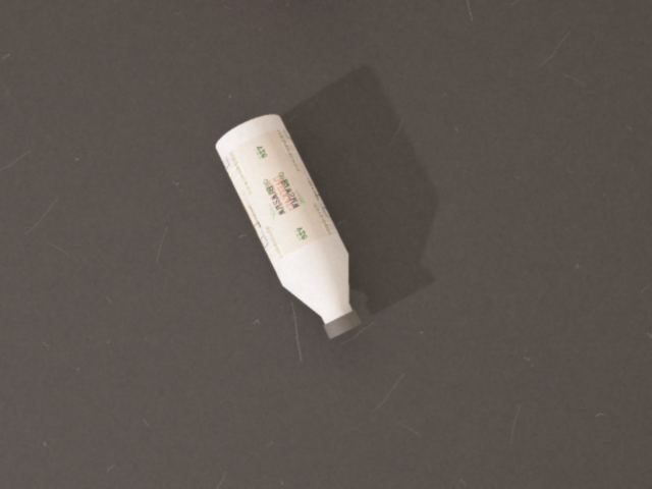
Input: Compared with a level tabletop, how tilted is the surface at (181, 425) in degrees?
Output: 0
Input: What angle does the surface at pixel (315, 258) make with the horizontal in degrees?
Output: 7
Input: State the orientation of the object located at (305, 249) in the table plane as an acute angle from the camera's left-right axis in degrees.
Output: 64
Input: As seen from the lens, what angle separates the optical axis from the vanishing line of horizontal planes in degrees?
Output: 84
